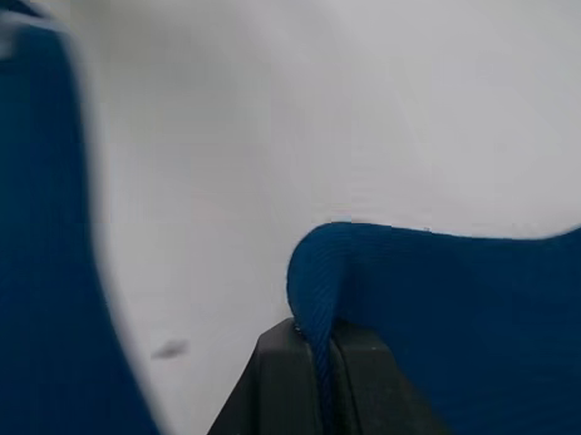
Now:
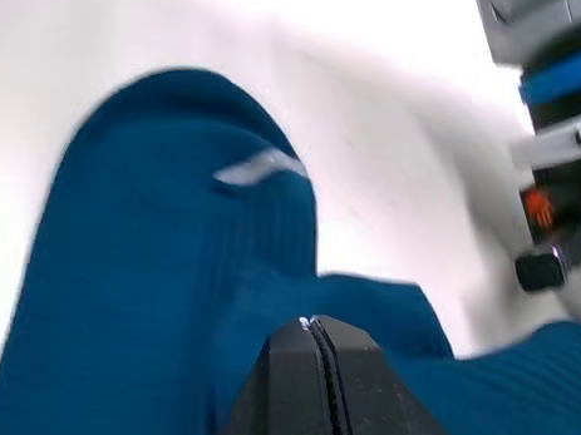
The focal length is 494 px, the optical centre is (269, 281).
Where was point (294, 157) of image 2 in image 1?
[47, 20]
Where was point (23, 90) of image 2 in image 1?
out of view
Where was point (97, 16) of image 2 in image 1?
out of view
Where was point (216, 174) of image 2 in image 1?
out of view
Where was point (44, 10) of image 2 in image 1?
out of view
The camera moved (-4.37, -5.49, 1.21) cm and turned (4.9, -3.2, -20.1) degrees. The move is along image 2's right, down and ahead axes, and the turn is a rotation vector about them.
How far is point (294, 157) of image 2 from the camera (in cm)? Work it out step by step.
Match in image 1: (47, 20)
Lens distortion: small
With the camera's turn undone = (47, 20) rotated by (-4.9, 3.2, 20.1) degrees = (177, 24)
Parallax in y = 24 − 157 = -133 px
Pixels from centre = 24 − 281 = -257 px
Depth = (focal length × move down − pixels from centre × move ahead) ÷ parallax = (494 × (-5.49) − (-257) × 1.21) ÷ (-133) = (-2712.06 − (-310.97)) ÷ (-133) = -2401.09 ÷ (-133) = 18.1 cm
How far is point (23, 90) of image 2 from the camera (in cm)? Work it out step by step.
Match in image 1: out of view, so can't triangulate
Depth by eye ≈ 15.9 cm
